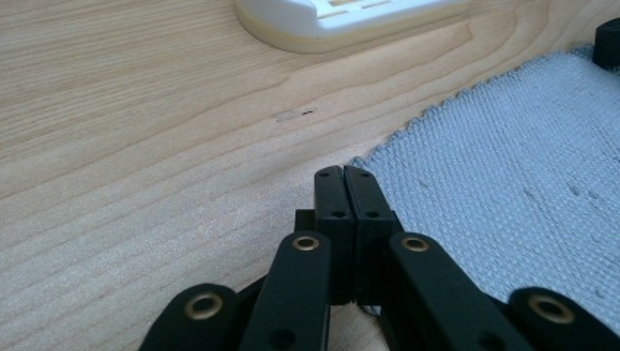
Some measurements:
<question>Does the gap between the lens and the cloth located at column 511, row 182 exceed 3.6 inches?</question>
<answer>Yes.</answer>
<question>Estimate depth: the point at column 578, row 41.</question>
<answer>8.6 inches.</answer>
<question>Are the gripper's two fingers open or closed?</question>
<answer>Closed, or nearly so</answer>
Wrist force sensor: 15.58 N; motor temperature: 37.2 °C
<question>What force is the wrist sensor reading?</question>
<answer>The wrist force sensor is reading 15.58 N.</answer>
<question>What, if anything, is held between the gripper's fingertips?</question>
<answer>Nothing that can be seen</answer>
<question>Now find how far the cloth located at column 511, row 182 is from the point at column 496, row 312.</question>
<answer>4.2 inches.</answer>
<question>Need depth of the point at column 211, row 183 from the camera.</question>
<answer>4.4 inches.</answer>
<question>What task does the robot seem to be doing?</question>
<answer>It may be about to handle the blue cloth on the table, though the photo alone doesn't make this certain.</answer>
